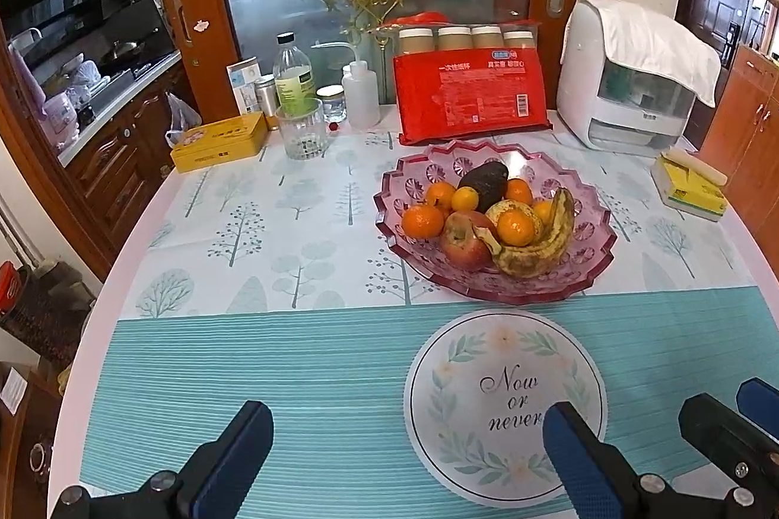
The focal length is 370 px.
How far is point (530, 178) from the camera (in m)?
0.454
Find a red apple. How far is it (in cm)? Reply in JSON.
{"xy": [463, 249], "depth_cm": 36.9}
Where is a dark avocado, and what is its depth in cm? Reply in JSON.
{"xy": [489, 179], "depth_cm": 39.9}
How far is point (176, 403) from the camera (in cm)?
33.1
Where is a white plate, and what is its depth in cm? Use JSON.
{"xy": [483, 382], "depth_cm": 34.1}
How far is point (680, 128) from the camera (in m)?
0.494
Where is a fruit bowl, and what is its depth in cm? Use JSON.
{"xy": [588, 254], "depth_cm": 36.3}
